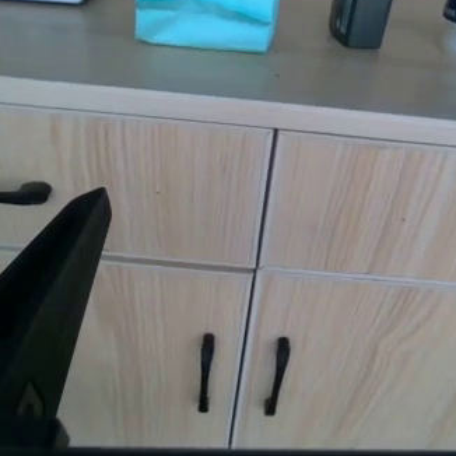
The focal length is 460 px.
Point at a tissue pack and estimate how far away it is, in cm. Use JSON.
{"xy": [204, 2], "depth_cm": 34.2}
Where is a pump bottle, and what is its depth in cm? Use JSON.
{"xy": [367, 2], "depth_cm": 38.3}
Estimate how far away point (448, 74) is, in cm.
37.9
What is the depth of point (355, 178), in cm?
33.9
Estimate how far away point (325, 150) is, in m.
0.324
